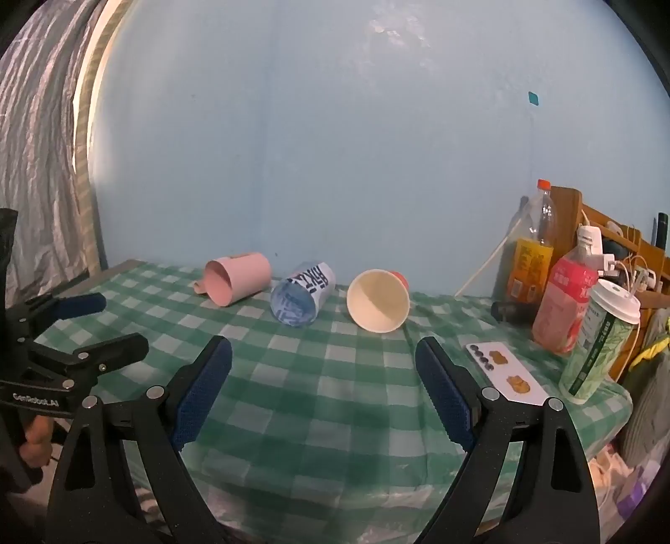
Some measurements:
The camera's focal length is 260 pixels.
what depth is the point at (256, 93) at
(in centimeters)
About 40.4cm.
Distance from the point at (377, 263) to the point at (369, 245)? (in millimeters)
About 39mm.
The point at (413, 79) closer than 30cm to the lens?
No.
